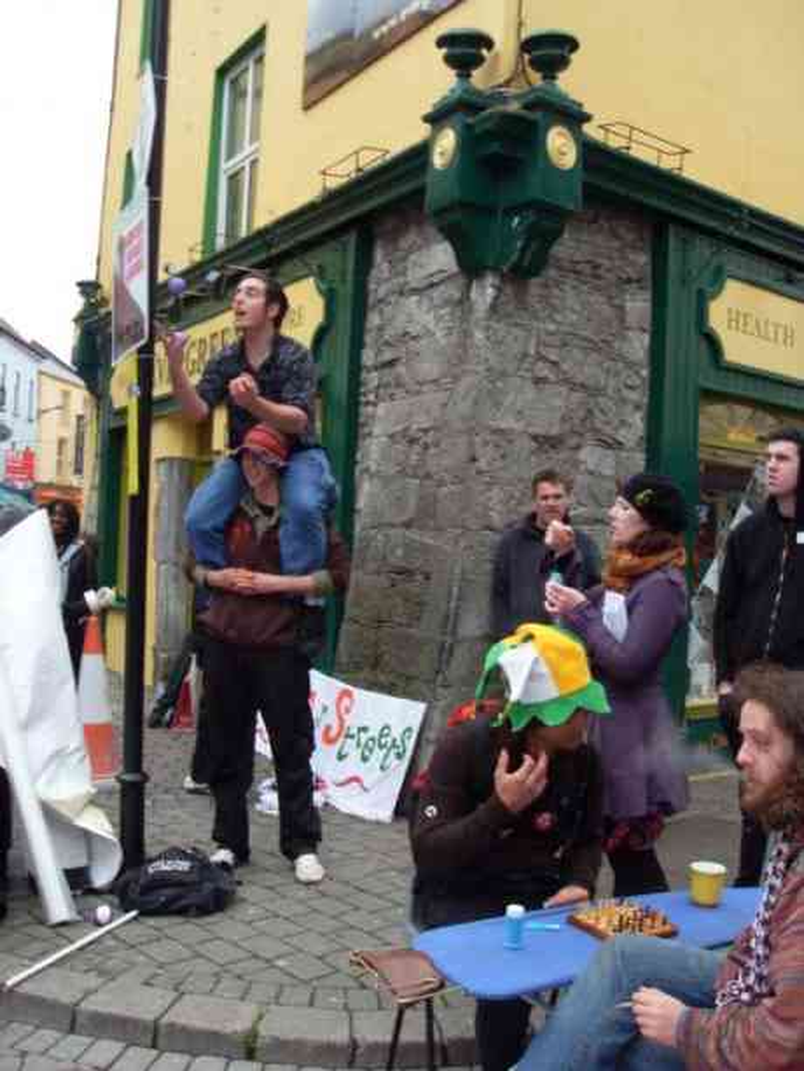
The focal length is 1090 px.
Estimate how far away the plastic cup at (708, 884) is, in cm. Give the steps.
Opposite edges: (708, 860), (708, 907)
Physical size ≈ 12.0 cm
Apparent size = 907 - 860 = 47 px
Distance = focal length · physical size / apparent size = 1090 · 12.0 / 47 = 278.3 cm
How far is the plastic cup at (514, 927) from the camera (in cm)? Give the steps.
Opposite edges: (516, 904), (511, 949)
Physical size ≈ 10.1 cm
Apparent size = √((516 - 511)² + (949 - 904)²) = 45 px
Distance = focal length · physical size / apparent size = 1090 · 10.1 / 45 = 244.6 cm
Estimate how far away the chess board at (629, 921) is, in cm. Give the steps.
Opposite edges: (569, 922), (671, 921)
Physical size ≈ 23.9 cm
Apparent size = √((671 - 569)² + (922 - 921)²) = 102 px
Distance = focal length · physical size / apparent size = 1090 · 23.9 / 102 = 255.4 cm
